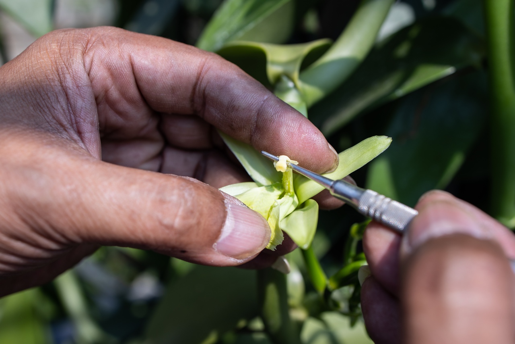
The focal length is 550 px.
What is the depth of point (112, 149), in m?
0.256
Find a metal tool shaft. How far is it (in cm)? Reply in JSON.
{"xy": [361, 199], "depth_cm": 17.6}
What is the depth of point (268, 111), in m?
0.219
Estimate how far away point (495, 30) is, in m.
0.223
